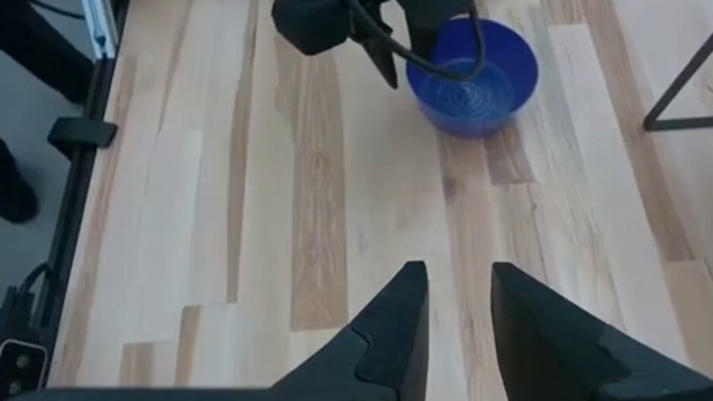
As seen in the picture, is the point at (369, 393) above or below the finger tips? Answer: Below
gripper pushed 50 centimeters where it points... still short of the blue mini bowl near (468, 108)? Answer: No
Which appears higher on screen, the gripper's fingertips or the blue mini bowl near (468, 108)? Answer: The blue mini bowl near (468, 108)
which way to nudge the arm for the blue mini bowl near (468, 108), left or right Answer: right
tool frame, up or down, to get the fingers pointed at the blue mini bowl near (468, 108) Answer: Down
